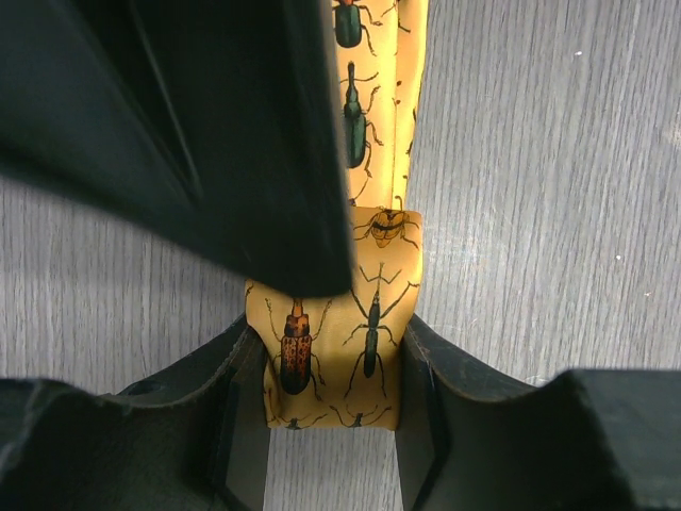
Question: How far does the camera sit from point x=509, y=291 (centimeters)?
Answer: 15.5

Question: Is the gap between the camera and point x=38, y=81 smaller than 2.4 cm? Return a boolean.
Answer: false

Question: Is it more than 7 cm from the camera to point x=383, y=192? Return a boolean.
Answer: true

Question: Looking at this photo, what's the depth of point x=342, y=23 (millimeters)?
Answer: 105

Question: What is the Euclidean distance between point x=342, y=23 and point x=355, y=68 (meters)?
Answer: 0.011

